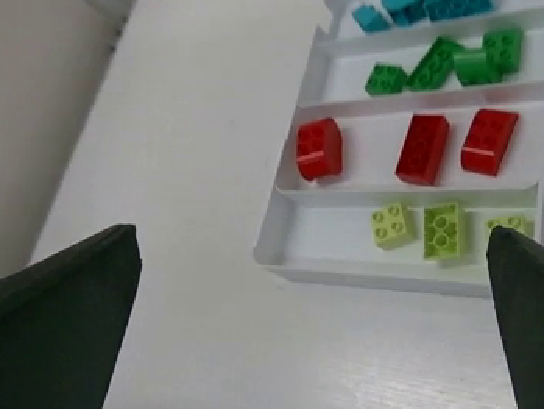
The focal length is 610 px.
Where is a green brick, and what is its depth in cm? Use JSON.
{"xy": [434, 69], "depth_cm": 60.3}
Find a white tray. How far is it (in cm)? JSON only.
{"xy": [315, 238], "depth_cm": 60.0}
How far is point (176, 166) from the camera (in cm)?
75.9
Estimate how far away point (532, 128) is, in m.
0.533
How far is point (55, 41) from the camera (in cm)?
95.2
